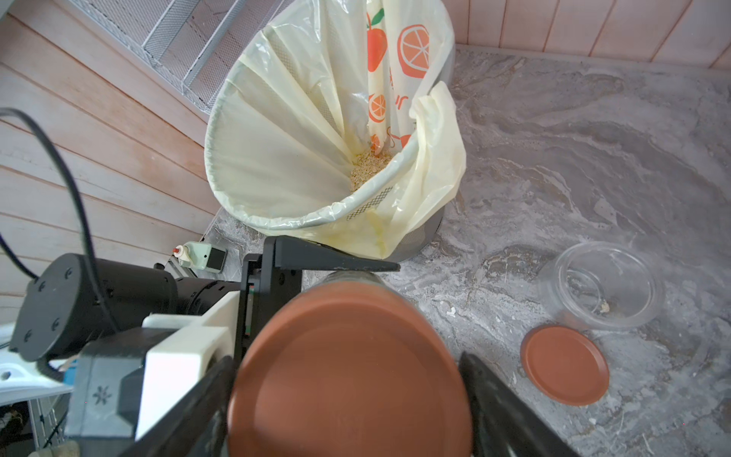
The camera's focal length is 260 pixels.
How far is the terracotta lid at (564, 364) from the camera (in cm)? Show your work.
Actual size ≈ 8.1 cm
Opposite edges: (543, 392), (586, 338)
Apparent size = √((586 − 543)² + (392 − 338)²) = 69 px
Depth = focal length × actual size ÷ apparent size = 260 × 8.1 ÷ 69 = 30.5 cm
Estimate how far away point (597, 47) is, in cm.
42.1
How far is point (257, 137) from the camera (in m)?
0.33
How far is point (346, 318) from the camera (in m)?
0.08
